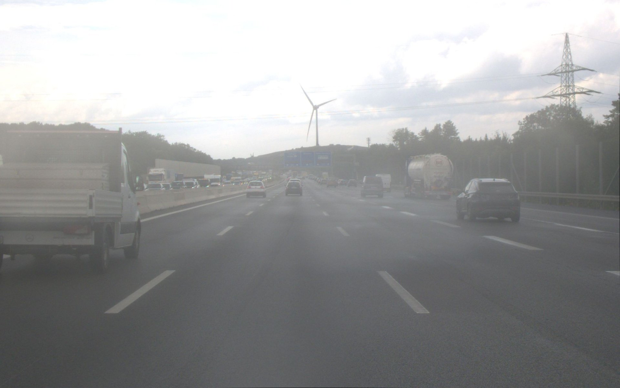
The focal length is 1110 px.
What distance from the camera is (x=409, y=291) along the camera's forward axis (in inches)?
586

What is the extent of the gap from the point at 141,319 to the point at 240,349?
92.6 inches

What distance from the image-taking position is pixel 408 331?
10801mm

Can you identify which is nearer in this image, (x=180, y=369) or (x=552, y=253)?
(x=180, y=369)

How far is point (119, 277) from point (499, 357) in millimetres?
8841

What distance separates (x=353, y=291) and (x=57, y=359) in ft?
20.7

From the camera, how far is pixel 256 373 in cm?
849

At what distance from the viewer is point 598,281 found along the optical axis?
54.1ft

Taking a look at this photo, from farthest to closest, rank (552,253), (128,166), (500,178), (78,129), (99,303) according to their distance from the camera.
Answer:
(500,178)
(552,253)
(128,166)
(78,129)
(99,303)

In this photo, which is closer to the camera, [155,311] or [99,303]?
[155,311]

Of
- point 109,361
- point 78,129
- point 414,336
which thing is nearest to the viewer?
point 109,361

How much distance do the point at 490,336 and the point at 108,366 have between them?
12.4ft

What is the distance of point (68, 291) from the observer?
48.7 ft

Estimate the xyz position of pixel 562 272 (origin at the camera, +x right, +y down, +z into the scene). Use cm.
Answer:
(415, 133, 1809)

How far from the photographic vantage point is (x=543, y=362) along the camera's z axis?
9.11 metres

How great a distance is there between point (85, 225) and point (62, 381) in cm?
732

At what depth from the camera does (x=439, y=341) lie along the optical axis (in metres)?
10.1

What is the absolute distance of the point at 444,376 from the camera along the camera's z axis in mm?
8486

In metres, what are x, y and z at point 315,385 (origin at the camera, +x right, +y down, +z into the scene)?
(0.06, 1.39, 7.90)

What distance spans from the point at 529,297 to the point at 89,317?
5.55 metres

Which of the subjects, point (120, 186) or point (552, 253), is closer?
point (120, 186)

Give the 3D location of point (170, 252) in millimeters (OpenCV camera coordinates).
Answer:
(-2785, 1254, 22367)

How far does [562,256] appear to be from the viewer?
21.7 m
